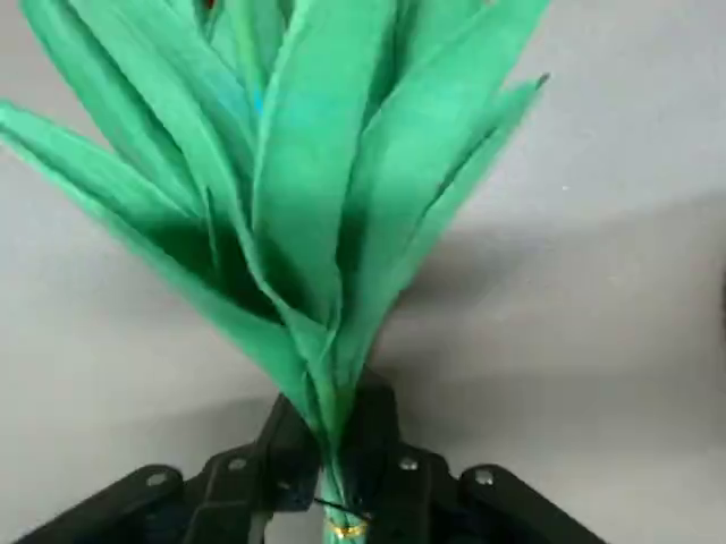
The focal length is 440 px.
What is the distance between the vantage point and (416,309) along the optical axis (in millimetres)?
164

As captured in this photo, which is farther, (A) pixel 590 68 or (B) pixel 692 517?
(B) pixel 692 517

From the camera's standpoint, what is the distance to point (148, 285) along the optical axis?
16.5 centimetres

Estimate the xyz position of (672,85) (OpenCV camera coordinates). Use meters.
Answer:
(0.106, -0.066, 0.150)

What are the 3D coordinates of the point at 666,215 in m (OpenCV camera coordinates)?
(0.108, -0.022, 0.157)

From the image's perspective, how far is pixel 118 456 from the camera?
0.576 feet

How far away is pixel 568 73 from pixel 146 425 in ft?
0.67

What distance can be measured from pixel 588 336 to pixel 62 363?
20.3cm

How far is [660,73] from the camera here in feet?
0.49

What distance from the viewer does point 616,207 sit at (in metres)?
0.16

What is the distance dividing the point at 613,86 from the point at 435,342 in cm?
11.0

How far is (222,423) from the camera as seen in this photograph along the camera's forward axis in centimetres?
17.2

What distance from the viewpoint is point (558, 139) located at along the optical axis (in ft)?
0.51

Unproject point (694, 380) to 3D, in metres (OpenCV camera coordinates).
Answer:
(0.125, 0.039, 0.166)

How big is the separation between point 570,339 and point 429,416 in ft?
0.20

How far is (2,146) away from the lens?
158 mm

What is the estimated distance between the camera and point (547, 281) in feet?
0.53

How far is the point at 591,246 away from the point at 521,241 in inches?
1.01
